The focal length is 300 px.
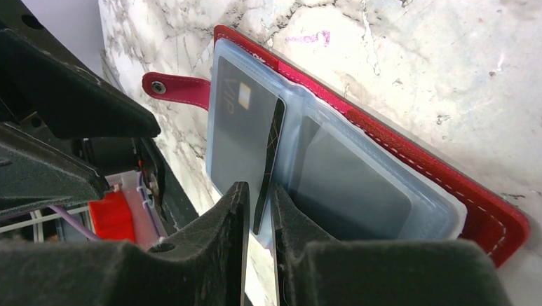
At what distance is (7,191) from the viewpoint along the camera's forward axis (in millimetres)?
129

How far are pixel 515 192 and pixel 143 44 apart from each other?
347mm

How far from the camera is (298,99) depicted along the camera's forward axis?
0.116 m

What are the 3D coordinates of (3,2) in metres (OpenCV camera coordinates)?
(-0.126, -0.071, 0.142)

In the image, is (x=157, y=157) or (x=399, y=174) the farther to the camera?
(x=157, y=157)

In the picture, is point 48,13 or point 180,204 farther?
point 48,13

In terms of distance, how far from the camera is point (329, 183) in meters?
0.110

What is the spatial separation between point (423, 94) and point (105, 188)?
12.2 centimetres

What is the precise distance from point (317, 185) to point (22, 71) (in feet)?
0.516

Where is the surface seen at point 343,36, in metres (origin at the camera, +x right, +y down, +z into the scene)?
(0.025, -0.040, 0.104)

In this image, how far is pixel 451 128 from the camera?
8.1 cm

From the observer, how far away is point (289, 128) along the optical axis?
123 millimetres

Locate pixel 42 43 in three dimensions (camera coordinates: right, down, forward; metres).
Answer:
(-0.111, -0.053, 0.145)

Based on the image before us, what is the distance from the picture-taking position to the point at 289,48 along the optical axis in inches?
5.06

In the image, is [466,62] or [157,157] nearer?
[466,62]

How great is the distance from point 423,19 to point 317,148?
5.2cm

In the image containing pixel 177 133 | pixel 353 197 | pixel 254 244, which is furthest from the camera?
pixel 177 133

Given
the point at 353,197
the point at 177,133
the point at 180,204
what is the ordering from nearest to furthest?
the point at 353,197
the point at 177,133
the point at 180,204

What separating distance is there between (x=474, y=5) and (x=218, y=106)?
0.410ft

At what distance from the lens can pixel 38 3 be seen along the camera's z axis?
0.511m

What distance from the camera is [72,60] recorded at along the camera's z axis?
0.150m

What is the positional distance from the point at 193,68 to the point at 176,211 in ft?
0.647

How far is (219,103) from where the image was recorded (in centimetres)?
16.7
